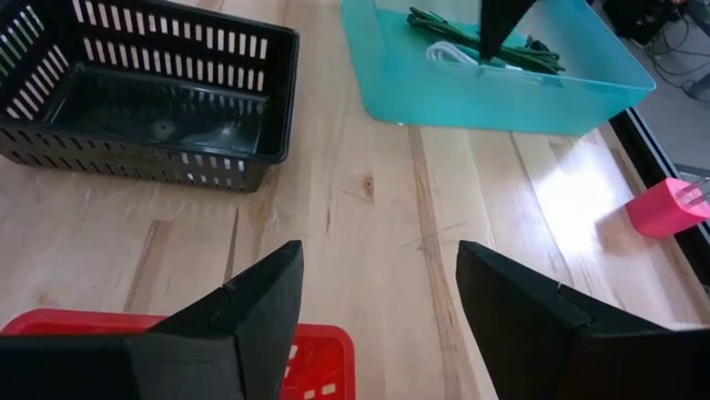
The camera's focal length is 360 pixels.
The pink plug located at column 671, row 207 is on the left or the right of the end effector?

Right

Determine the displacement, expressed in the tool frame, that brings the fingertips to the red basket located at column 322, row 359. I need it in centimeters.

2.3 centimeters left, 5.7 centimeters down, 1.8 centimeters forward

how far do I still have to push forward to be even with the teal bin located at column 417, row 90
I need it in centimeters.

18.4 centimeters

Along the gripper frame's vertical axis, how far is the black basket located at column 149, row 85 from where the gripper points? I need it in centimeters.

4.2 centimeters up

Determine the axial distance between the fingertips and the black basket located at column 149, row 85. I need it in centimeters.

16.3 centimeters

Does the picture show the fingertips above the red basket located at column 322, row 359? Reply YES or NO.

YES

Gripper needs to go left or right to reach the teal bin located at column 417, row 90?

Right

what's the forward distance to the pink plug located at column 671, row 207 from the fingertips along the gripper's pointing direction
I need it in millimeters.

163 millimeters

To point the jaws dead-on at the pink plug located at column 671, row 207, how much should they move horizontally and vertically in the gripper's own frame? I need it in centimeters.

23.8 centimeters right, 4.9 centimeters down

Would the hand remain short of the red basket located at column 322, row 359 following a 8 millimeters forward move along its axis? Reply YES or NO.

YES

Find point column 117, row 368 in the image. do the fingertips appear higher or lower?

Higher

